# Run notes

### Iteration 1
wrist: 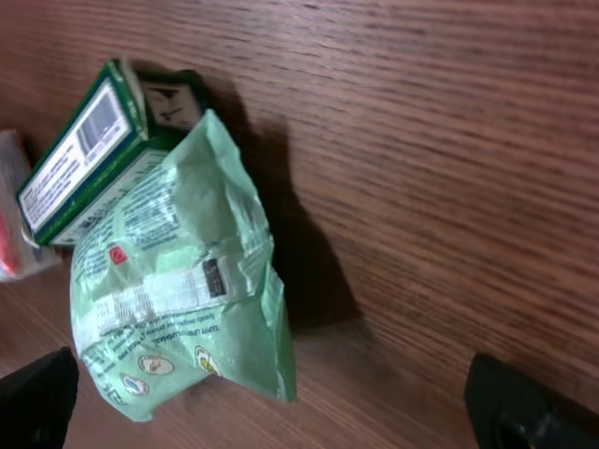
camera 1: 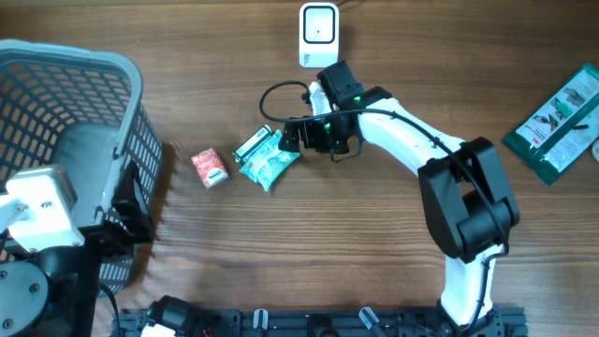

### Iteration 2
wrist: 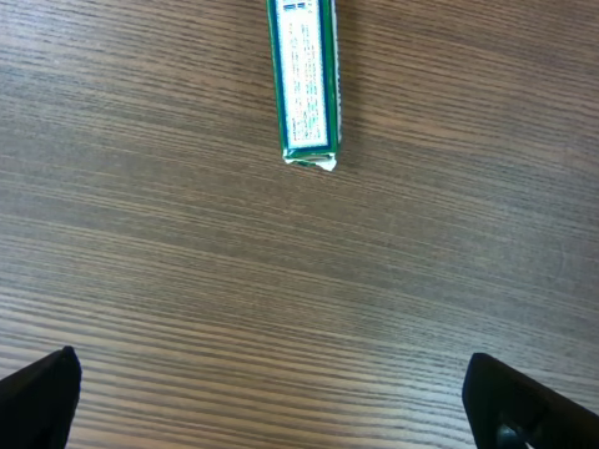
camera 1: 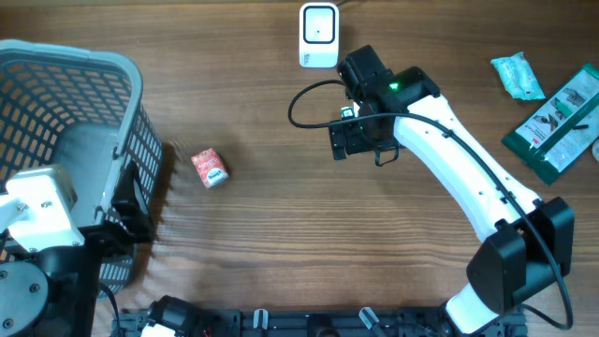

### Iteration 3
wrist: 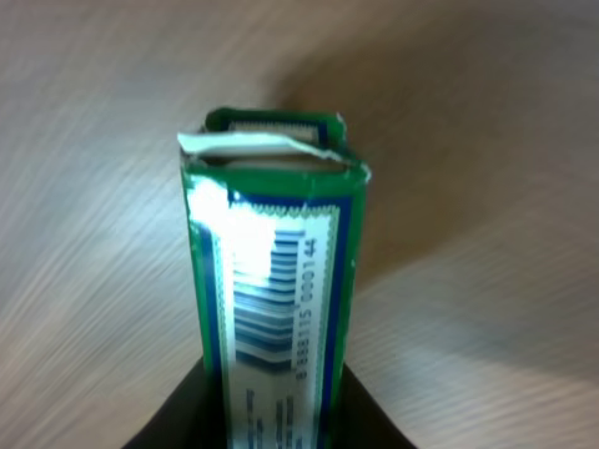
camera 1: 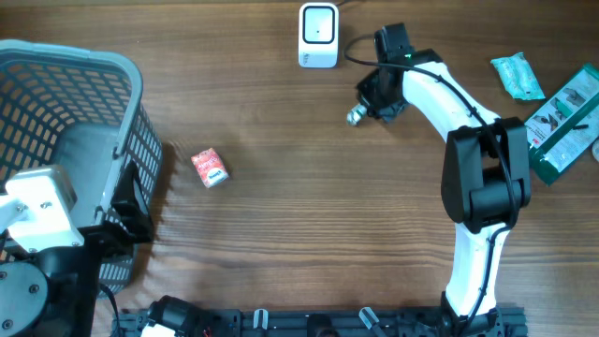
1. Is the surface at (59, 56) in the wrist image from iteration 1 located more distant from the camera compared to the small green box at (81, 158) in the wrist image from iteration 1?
yes
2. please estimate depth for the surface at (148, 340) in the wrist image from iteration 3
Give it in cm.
I'd say 13.3 cm.
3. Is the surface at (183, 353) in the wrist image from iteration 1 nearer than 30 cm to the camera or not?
yes
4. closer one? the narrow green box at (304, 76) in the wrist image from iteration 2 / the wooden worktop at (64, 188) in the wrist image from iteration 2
It's the narrow green box.
